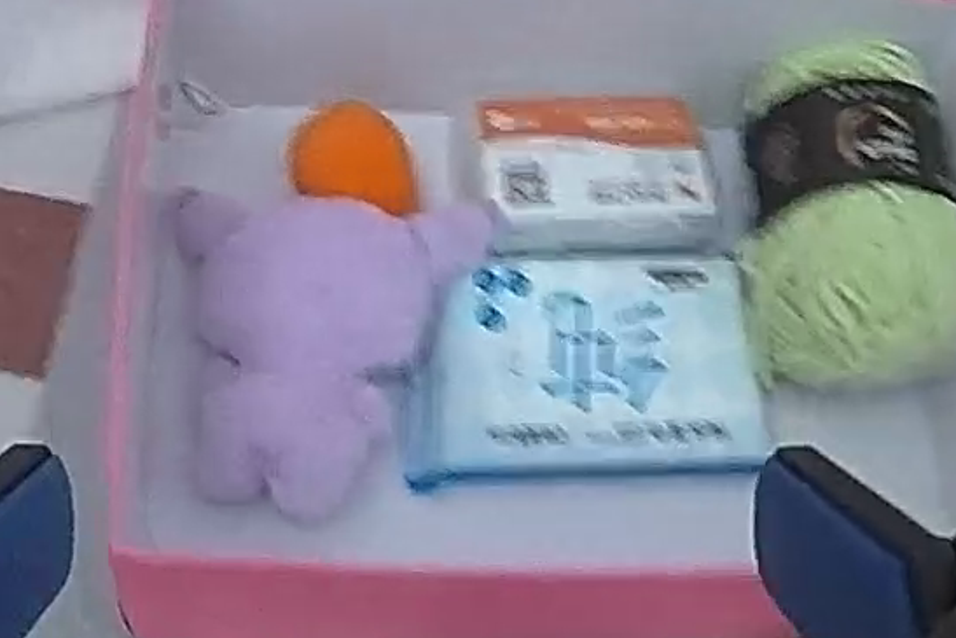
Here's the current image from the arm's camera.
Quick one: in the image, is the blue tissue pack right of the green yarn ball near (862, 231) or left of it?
left

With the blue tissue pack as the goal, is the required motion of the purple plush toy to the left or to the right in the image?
right

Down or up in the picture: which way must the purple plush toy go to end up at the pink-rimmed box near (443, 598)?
down

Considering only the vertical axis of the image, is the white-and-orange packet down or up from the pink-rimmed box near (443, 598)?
up

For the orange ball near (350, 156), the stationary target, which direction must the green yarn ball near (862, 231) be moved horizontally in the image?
left

